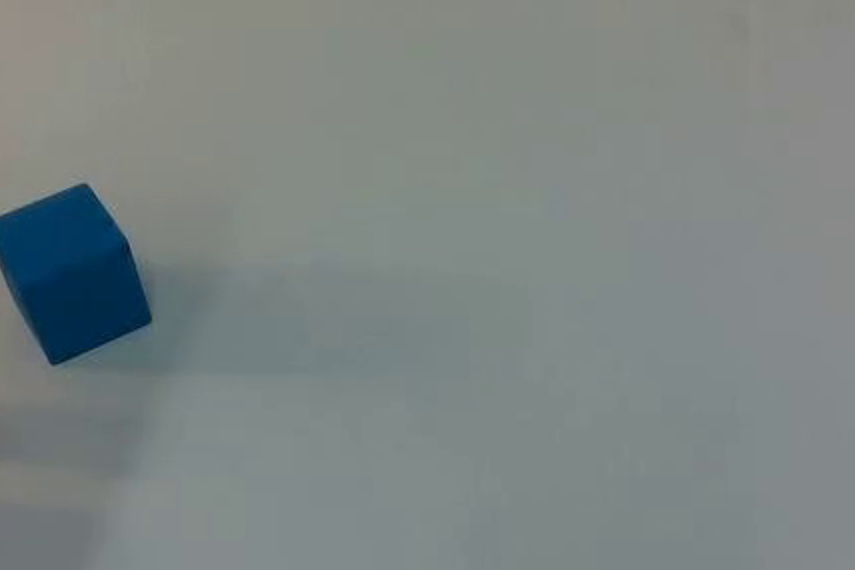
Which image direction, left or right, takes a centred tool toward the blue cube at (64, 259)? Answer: left
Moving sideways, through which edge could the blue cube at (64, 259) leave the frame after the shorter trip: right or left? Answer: left
